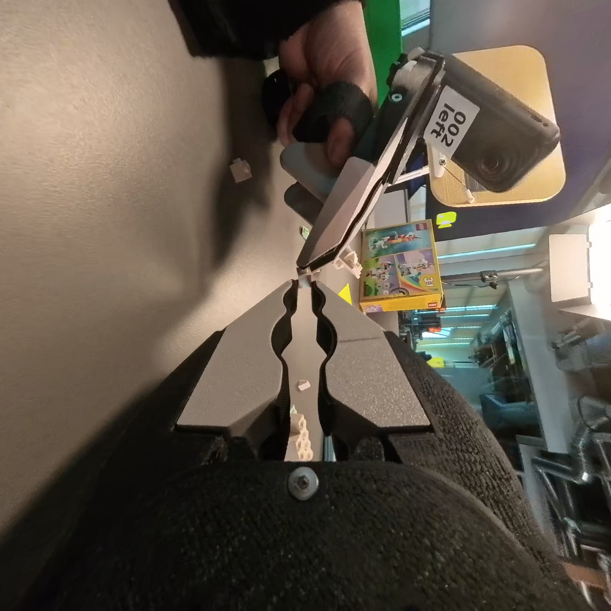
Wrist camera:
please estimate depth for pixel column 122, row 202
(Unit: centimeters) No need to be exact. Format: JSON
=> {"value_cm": 9}
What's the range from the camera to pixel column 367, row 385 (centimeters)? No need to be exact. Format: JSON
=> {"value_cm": 7}
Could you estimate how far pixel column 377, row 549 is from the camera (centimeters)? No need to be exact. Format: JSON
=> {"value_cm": 4}
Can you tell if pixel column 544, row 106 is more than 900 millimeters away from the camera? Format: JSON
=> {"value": false}
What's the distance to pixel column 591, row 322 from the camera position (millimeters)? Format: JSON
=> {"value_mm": 3355}
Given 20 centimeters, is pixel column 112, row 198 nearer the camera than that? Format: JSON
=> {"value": true}
